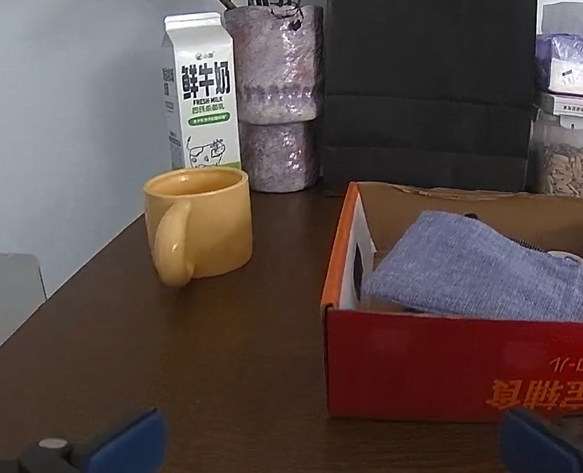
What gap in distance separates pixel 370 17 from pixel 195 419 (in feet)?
1.644

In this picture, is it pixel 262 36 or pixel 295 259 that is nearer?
pixel 295 259

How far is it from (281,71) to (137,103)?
0.287 metres

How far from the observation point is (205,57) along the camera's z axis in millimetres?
579

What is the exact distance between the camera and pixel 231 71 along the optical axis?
0.600m

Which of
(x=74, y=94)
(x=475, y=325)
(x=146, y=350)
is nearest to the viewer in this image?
(x=475, y=325)

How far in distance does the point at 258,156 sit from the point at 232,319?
33.1 centimetres

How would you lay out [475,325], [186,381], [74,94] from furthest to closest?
1. [74,94]
2. [186,381]
3. [475,325]

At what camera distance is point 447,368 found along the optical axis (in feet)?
0.826

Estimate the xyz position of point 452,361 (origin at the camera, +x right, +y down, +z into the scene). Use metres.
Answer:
(0.081, 0.063, 0.249)

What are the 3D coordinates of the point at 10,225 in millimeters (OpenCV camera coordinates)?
(-548, -32, 916)

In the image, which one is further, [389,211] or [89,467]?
[389,211]

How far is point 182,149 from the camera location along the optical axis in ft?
1.993

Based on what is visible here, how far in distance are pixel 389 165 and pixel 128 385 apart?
1.438 feet

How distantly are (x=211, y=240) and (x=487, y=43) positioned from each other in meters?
0.399

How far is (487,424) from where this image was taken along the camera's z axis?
0.265 meters

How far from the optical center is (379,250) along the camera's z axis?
477 mm

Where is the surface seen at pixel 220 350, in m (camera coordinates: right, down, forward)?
(-0.049, 0.078, 0.352)

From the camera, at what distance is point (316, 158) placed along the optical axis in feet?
2.268

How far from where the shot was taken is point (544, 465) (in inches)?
3.84

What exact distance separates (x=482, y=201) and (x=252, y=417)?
28.3 cm

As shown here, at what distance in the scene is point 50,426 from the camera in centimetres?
27.9

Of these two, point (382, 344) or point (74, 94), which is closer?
point (382, 344)
